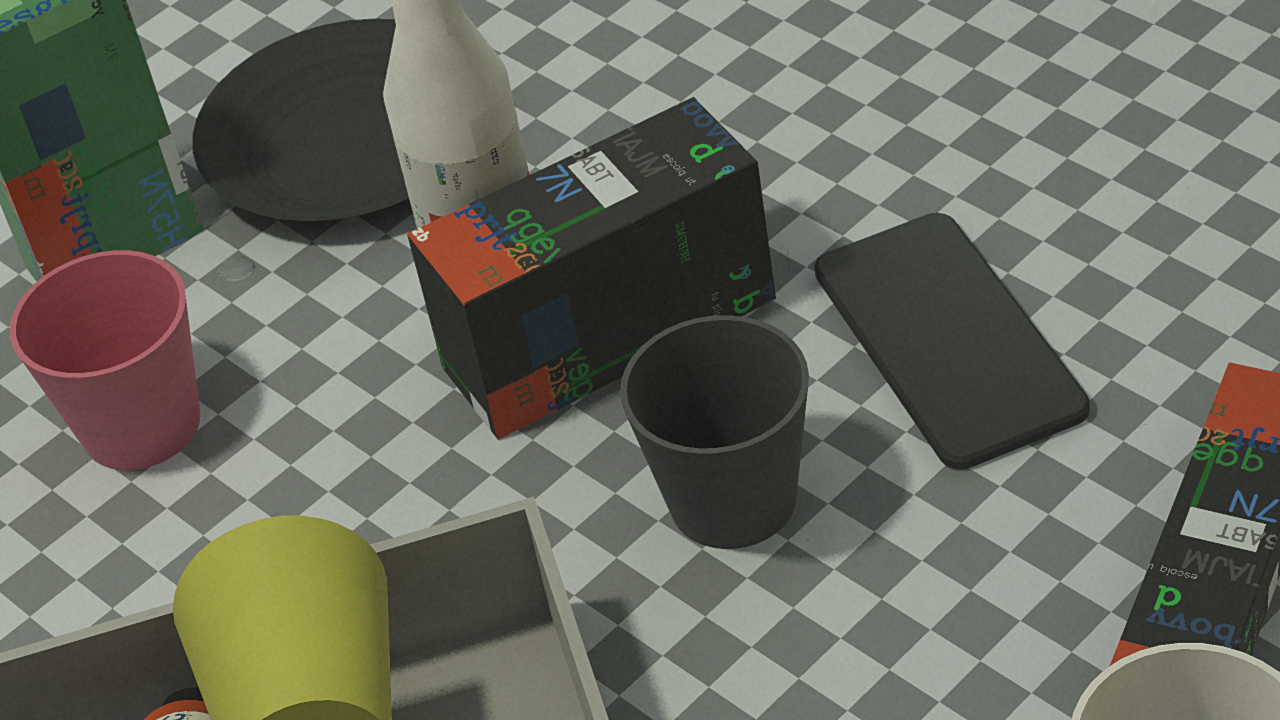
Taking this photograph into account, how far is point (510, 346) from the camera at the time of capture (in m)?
1.27

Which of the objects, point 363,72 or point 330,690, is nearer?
point 330,690

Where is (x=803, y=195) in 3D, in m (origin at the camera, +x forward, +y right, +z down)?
(1.395, 0.085, -0.085)

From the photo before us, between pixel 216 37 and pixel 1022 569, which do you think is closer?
pixel 1022 569

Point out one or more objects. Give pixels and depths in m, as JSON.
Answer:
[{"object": "phone", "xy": [951, 341], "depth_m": 1.297}, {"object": "coin", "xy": [236, 268], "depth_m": 1.410}]

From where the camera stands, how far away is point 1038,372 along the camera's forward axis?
1.28 m

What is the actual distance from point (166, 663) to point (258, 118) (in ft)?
1.33

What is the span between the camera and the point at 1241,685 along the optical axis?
3.363 ft

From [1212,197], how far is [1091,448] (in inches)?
7.08

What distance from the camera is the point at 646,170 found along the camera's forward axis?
1283 millimetres

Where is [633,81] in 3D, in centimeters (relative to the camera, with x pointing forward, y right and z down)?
(147.7, -0.4, -15.3)

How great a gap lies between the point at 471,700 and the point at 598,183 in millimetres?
257

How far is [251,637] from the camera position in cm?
107.2

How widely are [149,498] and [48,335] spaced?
0.309 feet

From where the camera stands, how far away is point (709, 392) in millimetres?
1250

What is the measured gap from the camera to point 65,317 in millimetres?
1321

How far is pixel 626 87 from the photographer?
147.4 centimetres

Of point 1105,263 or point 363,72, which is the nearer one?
point 1105,263
